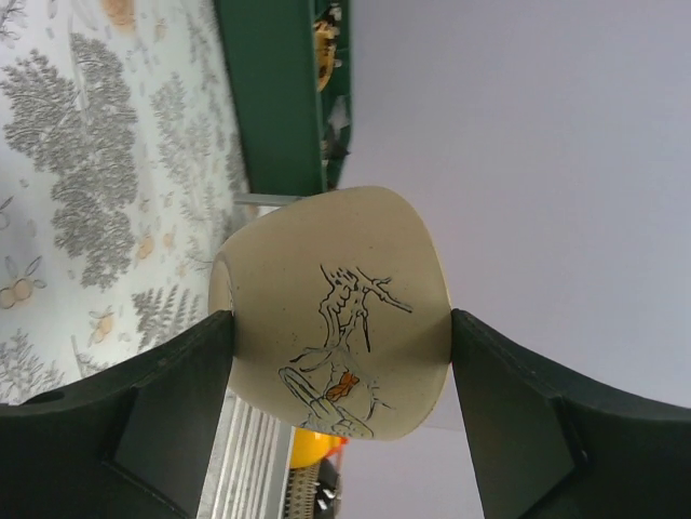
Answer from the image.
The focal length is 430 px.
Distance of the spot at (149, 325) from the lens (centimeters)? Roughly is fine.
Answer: The spot at (149, 325) sits about 28 cm away.
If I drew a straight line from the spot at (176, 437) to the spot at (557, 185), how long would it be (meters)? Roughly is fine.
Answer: Around 0.66 m.
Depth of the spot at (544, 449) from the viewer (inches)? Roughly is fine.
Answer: It's about 3 in away.
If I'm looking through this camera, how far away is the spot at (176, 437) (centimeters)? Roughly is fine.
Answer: It's 10 cm away.
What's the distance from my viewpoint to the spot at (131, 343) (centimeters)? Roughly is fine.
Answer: Maybe 26 cm.
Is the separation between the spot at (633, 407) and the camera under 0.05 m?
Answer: Nope.
